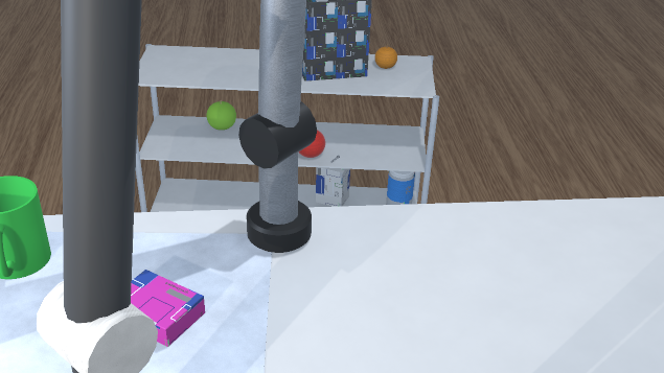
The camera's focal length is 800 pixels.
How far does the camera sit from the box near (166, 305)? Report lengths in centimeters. approximately 89.7cm
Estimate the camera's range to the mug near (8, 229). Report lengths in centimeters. approximately 93.0cm
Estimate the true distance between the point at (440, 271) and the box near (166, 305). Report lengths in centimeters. approximately 34.1cm
